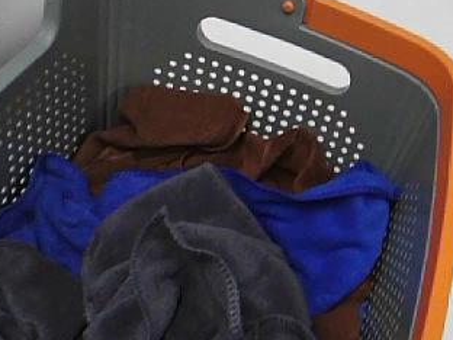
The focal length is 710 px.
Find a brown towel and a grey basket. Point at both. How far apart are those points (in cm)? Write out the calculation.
Brown towel: at (169, 127), depth ≈ 52.7 cm
Grey basket: at (127, 3), depth ≈ 49.8 cm
Gap across the image ≈ 8.5 cm
Depth gap = 52.7 − 49.8 = 2.9 cm
Total distance = √(gap across the image² + depth gap²) = √(8.5² + 2.9²) = 9.0 cm
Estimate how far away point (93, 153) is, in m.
0.528
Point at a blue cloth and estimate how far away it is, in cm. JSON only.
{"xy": [330, 227], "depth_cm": 49.7}
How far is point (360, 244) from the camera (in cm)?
48.9
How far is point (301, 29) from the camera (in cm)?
49.7
